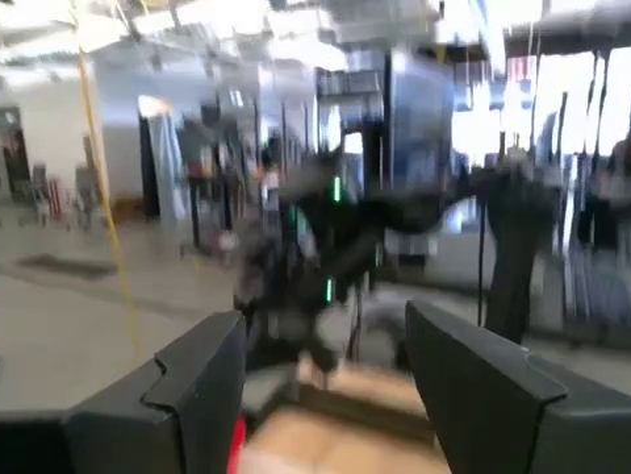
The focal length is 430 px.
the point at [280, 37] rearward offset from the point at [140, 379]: 435.9 cm
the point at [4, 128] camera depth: 458.5 cm
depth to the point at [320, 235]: 38.3 cm
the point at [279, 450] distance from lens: 68.7 cm
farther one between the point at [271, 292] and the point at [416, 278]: the point at [416, 278]
